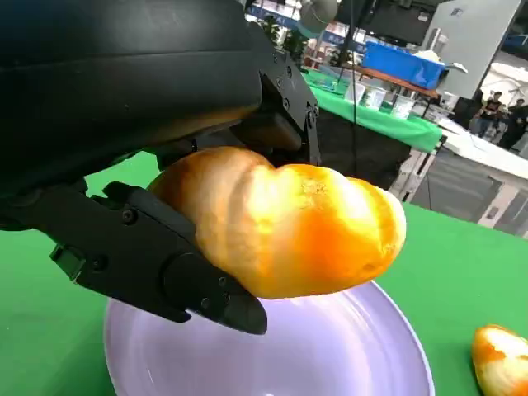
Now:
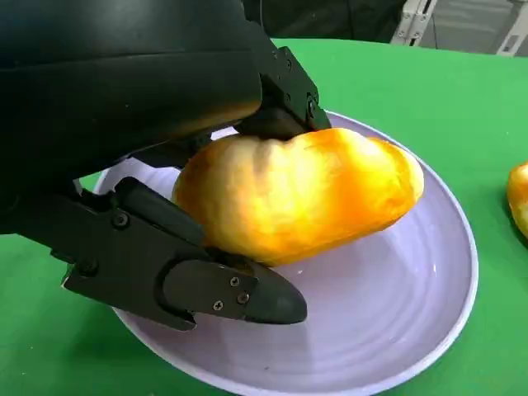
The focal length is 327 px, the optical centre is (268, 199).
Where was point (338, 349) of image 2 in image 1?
out of view
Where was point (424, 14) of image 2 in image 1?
[418, 175]
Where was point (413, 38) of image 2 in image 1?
[408, 192]
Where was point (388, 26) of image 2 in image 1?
[386, 178]
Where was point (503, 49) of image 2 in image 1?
[486, 217]
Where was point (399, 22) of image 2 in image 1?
[396, 176]
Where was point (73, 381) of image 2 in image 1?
out of view
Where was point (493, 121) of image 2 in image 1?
[467, 281]
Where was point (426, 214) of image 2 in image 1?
[396, 356]
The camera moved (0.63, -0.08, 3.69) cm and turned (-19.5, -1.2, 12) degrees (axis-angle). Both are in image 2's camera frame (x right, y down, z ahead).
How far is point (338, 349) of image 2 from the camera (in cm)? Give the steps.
In image 1: out of view, so can't triangulate
Depth by eye ≈ 14.0 cm
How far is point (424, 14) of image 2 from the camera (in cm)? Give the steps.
In image 1: (418, 175)
Lens distortion: small
Corrected for the turn = (418, 175) rotated by (19.5, 1.2, -12) degrees = (421, 18)
Disparity in y = 18 − 14 = 4 px, too small to triangulate
Depth by eye ≈ 83.9 cm
